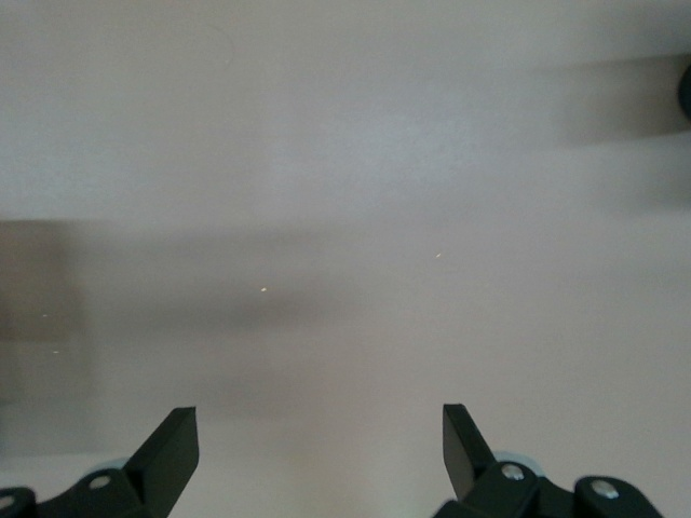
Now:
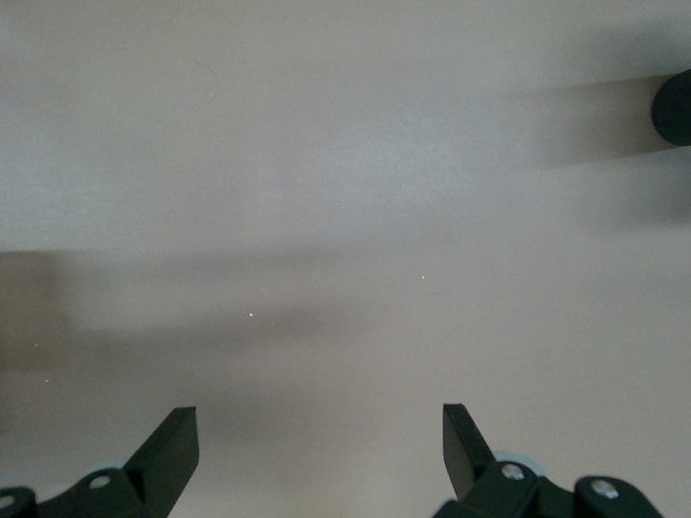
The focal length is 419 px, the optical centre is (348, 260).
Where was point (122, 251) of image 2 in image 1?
[132, 223]
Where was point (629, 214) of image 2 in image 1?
[649, 196]
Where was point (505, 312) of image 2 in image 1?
[519, 292]
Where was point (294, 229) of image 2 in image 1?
[309, 203]
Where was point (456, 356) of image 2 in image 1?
[468, 335]
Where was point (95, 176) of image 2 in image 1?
[104, 144]
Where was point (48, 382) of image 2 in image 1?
[55, 354]
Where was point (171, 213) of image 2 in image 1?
[183, 184]
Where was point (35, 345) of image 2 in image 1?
[42, 317]
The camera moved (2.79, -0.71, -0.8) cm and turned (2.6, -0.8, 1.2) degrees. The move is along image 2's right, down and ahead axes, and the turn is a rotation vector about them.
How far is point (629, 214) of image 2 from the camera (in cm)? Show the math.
In image 1: (649, 196)
Lens distortion: small
Without the rotation = (649, 196) rotated by (-2.6, 0.8, -1.2) degrees = (655, 208)
Shift in x = 655 − 629 = 26 px
Pixels from centre = 655 − 348 = 307 px
Depth = (focal length × move right − pixels from centre × move ahead) / shift = (419 × 2.79 − 307 × (-0.8)) / 26 = (1169.01 − (-245.6)) / 26 = 1414.61 / 26 = 54.4 cm
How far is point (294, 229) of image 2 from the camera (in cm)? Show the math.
In image 1: (309, 203)
Lens distortion: small
Without the rotation = (309, 203) rotated by (-2.6, 0.8, -1.2) degrees = (314, 223)
Shift in x = 314 − 294 = 20 px
Pixels from centre = 314 − 348 = -34 px
Depth = (focal length × move right − pixels from centre × move ahead) / shift = (419 × 2.79 − (-34) × (-0.8)) / 20 = (1169.01 − 27.2) / 20 = 1141.81 / 20 = 57.1 cm
